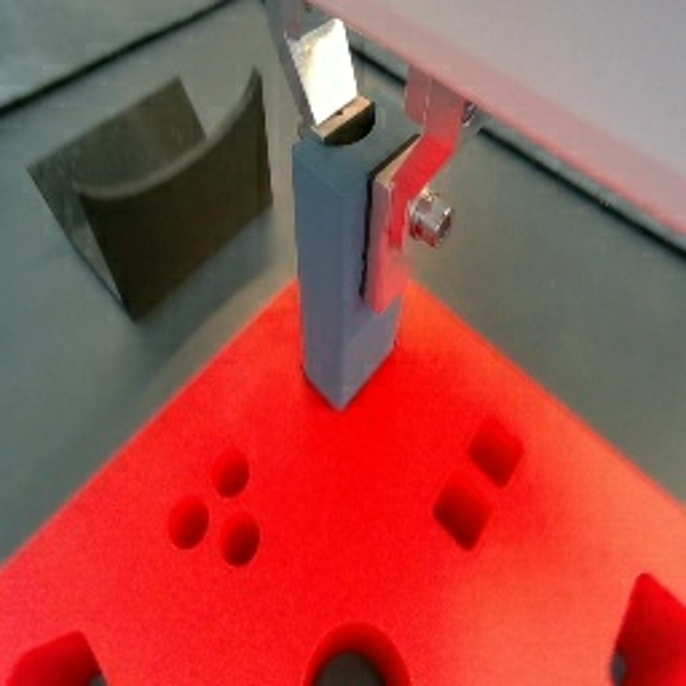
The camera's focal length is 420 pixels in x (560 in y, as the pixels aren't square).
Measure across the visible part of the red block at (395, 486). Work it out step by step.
True span ≈ 22.3 cm
Edge pixels: (87, 486), (655, 486)
Apparent span = 655 − 87 = 568 px
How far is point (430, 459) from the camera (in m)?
0.168
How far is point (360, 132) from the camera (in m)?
0.134
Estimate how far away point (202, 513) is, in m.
0.165
